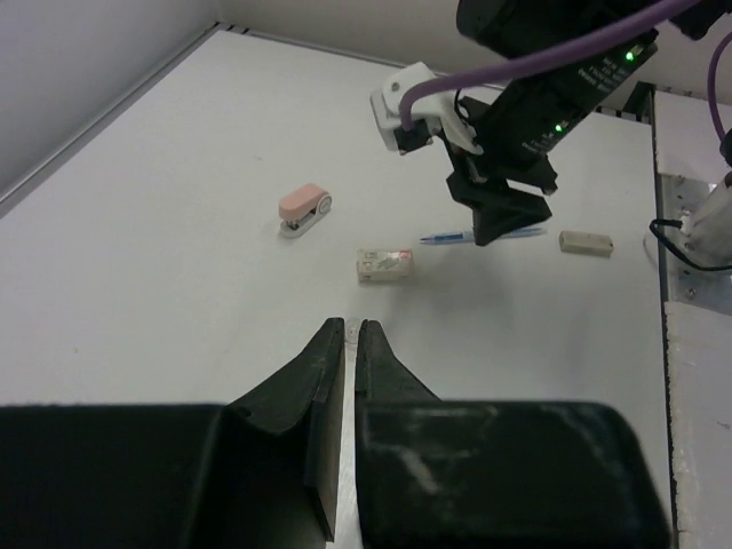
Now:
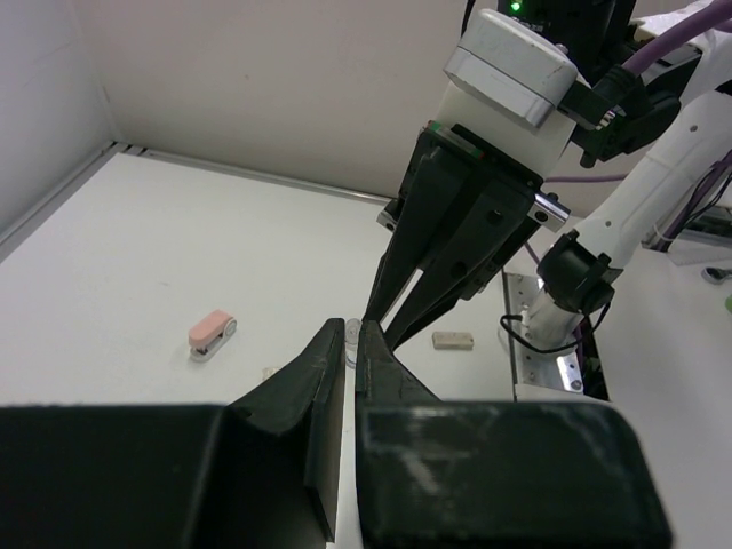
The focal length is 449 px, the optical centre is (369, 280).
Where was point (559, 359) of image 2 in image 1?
[727, 278]
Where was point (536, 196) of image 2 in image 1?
moved
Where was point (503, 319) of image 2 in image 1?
[654, 224]
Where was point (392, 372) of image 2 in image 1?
on the gripper
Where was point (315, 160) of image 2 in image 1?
[428, 42]
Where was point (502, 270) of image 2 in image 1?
[655, 171]
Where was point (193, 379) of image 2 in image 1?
[281, 255]
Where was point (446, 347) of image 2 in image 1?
[577, 250]
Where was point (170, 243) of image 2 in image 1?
[266, 119]
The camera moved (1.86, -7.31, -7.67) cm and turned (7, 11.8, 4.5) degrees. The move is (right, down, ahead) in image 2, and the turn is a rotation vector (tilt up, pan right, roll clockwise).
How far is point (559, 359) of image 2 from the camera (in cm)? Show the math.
Same point in image 1: (727, 278)
Lens distortion: small
With the camera's turn undone = (727, 278) rotated by (-7, -11.8, -4.5) degrees = (597, 309)
Shift in y = 309 − 359 = -50 px
Pixels from centre = 309 − 280 = 29 px
Depth = (focal length × move down − pixels from centre × move ahead) / shift = (449 × (-7.31) − 29 × (-7.67)) / (-50) = (-3282.19 − (-222.43)) / (-50) = -3059.76 / (-50) = 61.2 cm
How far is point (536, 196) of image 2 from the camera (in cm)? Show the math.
Same point in image 1: it moved, so can't triangulate
Depth by eye ≈ 20.2 cm
